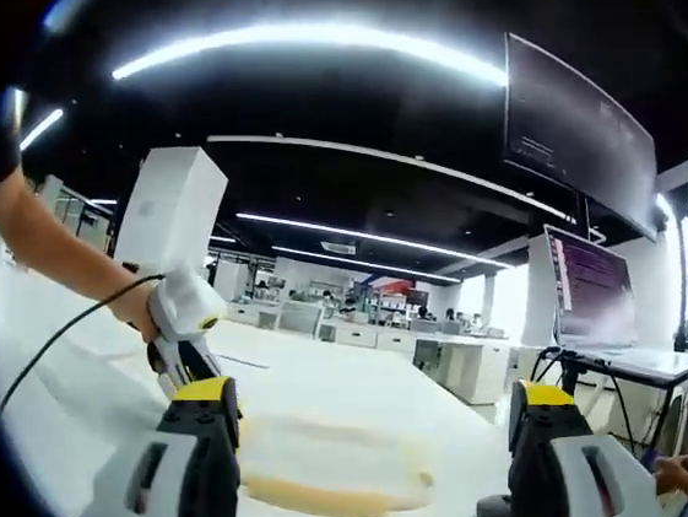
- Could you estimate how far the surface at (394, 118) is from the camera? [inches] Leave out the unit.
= 88.7
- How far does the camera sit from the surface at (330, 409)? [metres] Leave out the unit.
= 0.376
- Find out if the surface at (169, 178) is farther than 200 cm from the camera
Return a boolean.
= true
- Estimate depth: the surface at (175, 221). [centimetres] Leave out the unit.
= 274.8
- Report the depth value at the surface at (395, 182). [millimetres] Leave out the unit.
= 3334
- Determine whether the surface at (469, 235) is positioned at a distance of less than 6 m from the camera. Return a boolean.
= true
